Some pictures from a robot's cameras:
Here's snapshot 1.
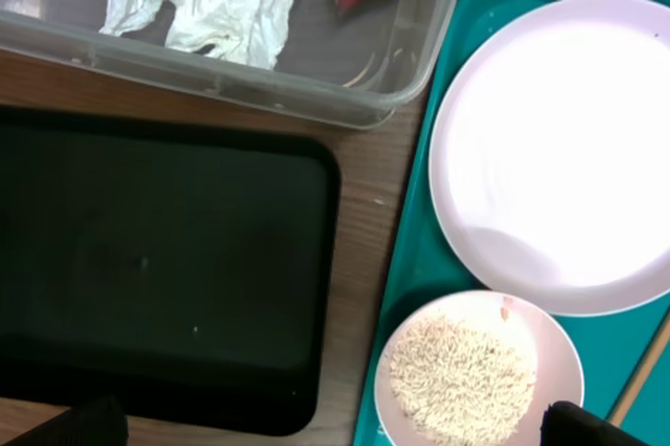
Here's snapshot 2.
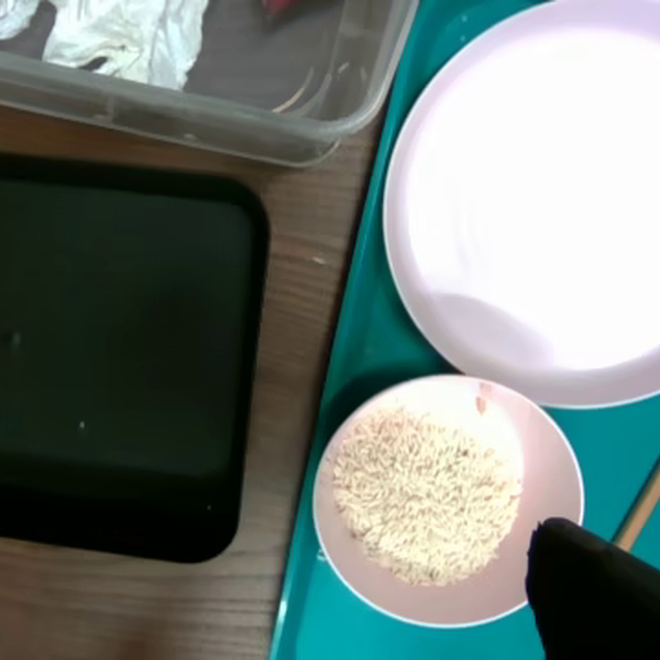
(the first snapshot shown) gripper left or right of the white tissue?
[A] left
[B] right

B

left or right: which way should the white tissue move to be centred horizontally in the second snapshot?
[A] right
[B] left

A

